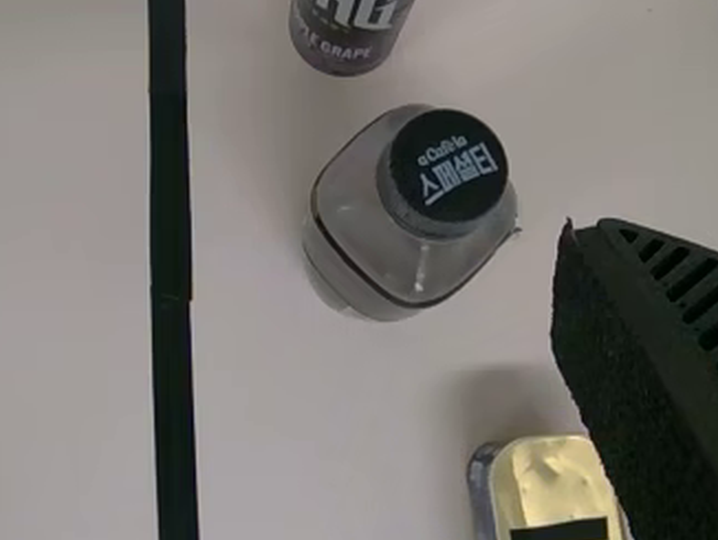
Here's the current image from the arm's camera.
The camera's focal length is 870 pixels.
What's the distance from my viewpoint to point column 492, row 450?
The depth is 40 cm.
Kindly provide the distance between point column 492, row 450 and point column 399, row 239.
About 15 cm apart.
Looking at this photo, what's the depth of point column 399, row 239?
29 cm.
how much behind point column 639, row 503 is point column 534, row 98
About 37 cm further away.
Report the depth value at point column 80, row 358.
40 cm, roughly.
Would you say point column 445, row 23 sits under 100 cm away from the camera? Write 1 for yes and 0 for no.
1
Compute the depth of point column 64, row 223 in camera coordinates.
41 cm or so.
